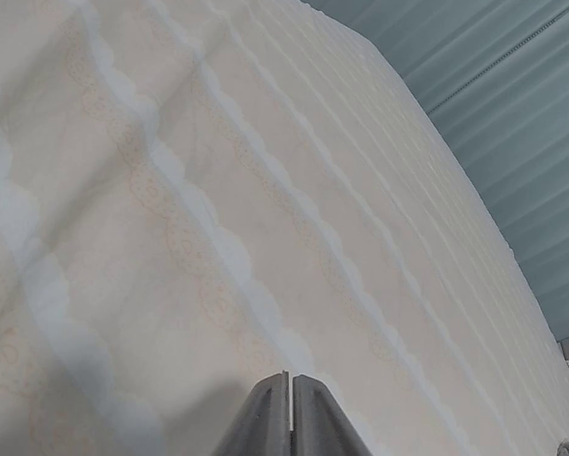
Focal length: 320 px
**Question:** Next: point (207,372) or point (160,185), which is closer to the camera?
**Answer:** point (207,372)

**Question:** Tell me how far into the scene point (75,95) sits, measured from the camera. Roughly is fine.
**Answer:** ~13cm

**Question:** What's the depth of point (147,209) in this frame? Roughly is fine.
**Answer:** ~13cm

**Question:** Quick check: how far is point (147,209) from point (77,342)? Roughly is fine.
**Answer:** ~6cm

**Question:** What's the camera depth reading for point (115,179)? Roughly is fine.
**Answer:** ~13cm

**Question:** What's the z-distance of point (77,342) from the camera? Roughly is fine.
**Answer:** ~9cm

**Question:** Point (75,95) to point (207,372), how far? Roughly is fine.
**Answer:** ~14cm

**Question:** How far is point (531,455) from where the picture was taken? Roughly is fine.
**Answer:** ~31cm

